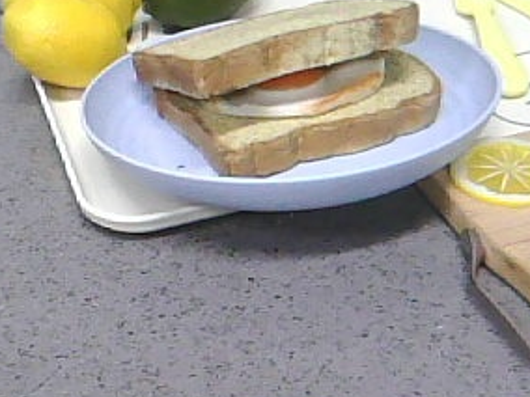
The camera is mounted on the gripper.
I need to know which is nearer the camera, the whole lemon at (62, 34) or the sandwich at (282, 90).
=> sandwich
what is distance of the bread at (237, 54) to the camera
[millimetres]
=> 438
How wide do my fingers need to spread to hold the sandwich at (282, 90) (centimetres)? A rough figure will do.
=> 8
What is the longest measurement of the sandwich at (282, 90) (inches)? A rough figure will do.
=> 6
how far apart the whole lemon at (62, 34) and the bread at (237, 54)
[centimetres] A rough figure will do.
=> 15
